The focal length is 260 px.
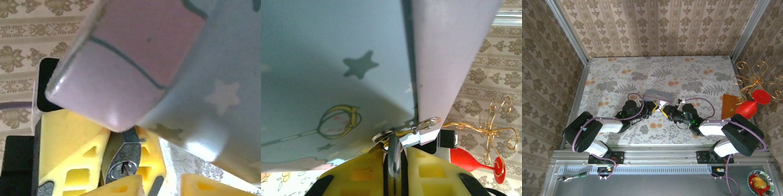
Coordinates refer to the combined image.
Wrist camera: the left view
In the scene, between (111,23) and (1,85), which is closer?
(111,23)

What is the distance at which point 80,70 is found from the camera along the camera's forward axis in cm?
5.5

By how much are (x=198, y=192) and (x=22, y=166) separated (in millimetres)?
124

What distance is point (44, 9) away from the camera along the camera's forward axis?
72.0cm

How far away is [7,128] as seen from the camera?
68.5cm

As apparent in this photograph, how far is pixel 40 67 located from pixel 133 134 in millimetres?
116

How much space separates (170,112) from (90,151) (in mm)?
60

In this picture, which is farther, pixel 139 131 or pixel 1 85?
pixel 1 85

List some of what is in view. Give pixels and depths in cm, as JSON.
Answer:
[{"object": "padlock", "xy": [120, 159], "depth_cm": 10.9}]

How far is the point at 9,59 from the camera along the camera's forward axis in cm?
69.7

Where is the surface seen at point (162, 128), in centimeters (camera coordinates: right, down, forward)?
(0.8, 0.8, 6.6)

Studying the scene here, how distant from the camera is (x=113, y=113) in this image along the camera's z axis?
6.1cm

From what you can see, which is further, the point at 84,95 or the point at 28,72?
the point at 28,72

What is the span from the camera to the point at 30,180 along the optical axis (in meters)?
0.163

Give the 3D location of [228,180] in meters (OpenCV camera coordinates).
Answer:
(0.096, 0.081, 0.252)

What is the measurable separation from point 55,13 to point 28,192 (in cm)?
64.7

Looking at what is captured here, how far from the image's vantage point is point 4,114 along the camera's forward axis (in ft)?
2.251

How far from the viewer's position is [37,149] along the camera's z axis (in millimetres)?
129
